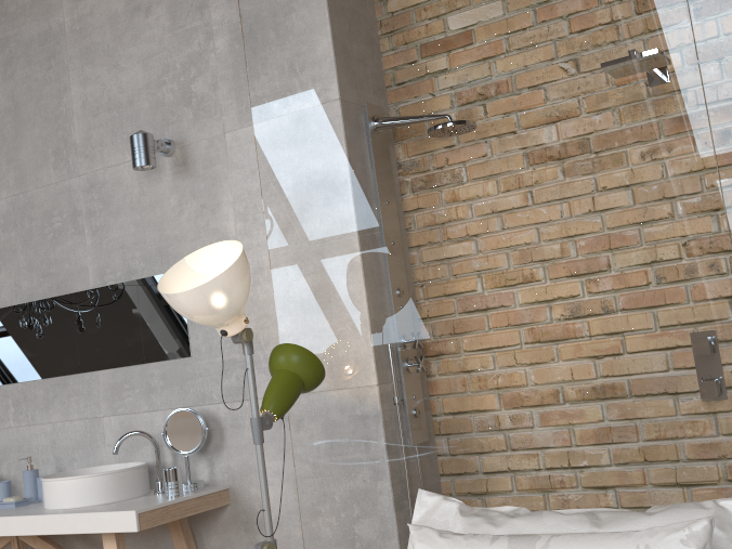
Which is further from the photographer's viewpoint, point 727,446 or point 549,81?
point 549,81

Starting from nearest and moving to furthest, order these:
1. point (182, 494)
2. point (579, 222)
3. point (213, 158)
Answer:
point (579, 222), point (182, 494), point (213, 158)

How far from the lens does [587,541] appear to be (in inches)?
84.0

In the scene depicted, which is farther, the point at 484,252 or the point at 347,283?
the point at 347,283

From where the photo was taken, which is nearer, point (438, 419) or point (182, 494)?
point (438, 419)

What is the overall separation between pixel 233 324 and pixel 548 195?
0.95 metres

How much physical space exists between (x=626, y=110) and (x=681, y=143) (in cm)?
17

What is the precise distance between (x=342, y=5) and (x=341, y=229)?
0.71 m

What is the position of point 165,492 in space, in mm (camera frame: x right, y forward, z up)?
(-793, 3783, -858)

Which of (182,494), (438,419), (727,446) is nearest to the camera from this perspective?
(727,446)

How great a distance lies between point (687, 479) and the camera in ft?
8.25

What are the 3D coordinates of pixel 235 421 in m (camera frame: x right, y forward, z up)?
(-0.54, 3.99, -0.61)

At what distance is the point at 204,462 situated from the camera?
13.3 ft

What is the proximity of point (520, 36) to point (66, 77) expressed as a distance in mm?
2591

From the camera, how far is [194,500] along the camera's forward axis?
3804 mm

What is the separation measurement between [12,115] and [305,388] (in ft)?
8.70

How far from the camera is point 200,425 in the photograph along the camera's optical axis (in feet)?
13.0

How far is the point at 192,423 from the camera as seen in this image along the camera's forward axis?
3978mm

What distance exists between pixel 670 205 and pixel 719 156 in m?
0.17

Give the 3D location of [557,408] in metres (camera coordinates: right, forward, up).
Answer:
(0.53, 2.68, -0.37)

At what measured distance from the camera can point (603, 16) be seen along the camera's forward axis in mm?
2638

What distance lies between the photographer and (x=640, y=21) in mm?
2588

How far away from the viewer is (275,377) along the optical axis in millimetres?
2844
